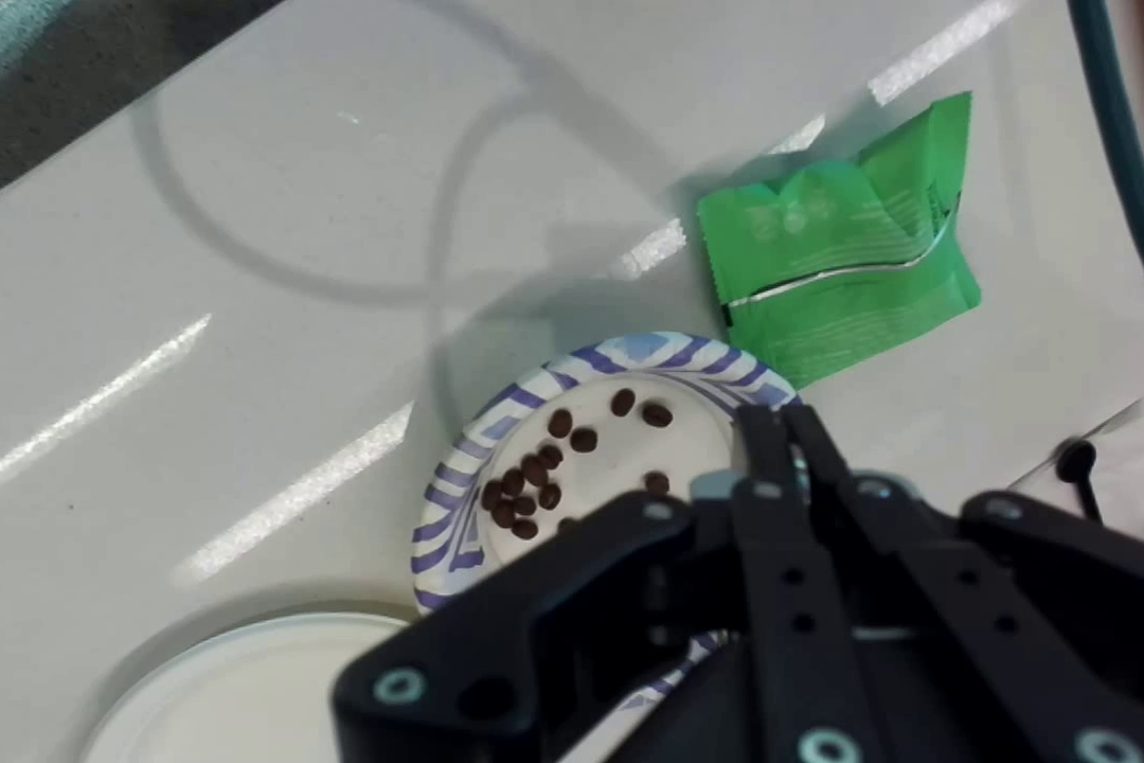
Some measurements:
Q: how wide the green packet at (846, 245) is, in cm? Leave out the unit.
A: 8.9
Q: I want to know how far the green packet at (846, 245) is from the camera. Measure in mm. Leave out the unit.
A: 262
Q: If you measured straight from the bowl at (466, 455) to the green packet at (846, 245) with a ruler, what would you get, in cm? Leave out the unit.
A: 14.3
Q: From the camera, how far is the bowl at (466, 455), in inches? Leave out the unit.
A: 9.3
